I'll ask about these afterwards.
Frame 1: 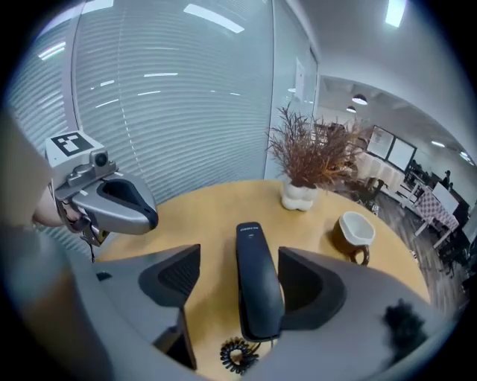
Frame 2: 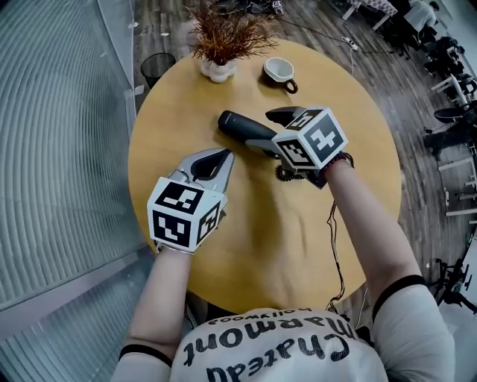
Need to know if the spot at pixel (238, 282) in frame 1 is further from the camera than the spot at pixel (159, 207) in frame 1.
nope

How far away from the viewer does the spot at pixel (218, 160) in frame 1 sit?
0.616 m

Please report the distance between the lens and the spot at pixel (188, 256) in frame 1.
0.067 m

